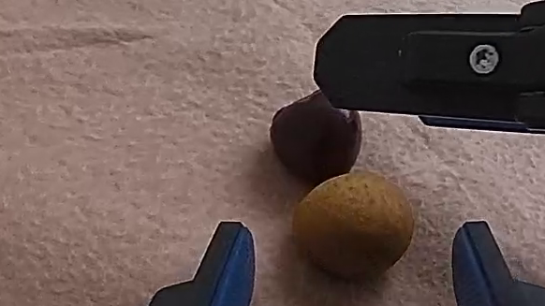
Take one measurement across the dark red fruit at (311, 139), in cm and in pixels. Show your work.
True span ~ 2.3 cm
Opposite edges: (277, 157), (357, 117)
Apparent span = sqrt((357 - 277)**2 + (157 - 117)**2) = 89 px
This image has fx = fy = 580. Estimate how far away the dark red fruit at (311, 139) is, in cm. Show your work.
Distance from the camera = focal length * true span / apparent span = 580 * 2.3 / 89 = 15.0 cm
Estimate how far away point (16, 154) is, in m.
0.121
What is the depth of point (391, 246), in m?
0.126
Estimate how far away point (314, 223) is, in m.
0.125
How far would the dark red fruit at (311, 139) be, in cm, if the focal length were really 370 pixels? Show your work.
Distance from the camera = focal length * true span / apparent span = 370 * 2.3 / 89 = 9.6 cm
